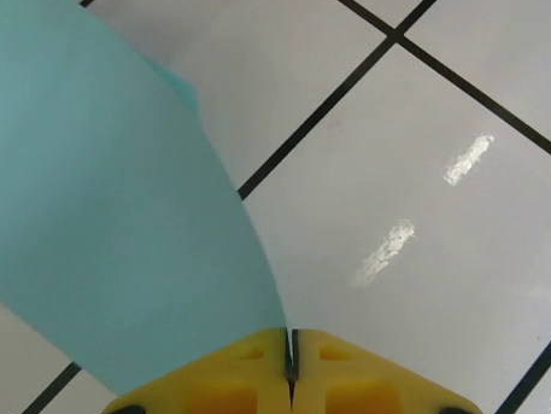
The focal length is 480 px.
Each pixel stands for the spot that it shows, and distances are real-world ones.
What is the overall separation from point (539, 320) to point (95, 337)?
0.134m

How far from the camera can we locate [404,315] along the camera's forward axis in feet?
0.471

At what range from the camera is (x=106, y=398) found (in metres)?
0.147

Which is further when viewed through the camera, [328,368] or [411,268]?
[411,268]

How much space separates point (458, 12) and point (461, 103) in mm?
36

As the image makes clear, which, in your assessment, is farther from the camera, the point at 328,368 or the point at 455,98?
the point at 455,98

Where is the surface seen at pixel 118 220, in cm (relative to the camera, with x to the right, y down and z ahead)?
(-5.0, 0.4, 15.3)

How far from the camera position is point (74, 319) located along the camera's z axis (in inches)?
6.01

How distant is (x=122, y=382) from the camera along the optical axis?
148mm

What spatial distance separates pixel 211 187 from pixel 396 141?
6.3 cm

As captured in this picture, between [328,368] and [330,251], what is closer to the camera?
[328,368]

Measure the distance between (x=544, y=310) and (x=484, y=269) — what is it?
0.066 feet

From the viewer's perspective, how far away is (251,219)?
6.11 inches

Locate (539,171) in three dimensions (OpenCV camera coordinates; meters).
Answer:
(0.084, -0.011, 0.149)

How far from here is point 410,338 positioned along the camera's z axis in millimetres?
142

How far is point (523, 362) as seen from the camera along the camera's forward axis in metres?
0.137

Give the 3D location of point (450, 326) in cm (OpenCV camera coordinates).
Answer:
(5.2, 3.5, 14.1)

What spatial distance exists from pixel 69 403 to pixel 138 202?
0.209 ft

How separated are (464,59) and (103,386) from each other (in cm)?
15.8

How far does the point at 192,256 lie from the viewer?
0.150m

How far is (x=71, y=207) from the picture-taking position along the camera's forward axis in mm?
157
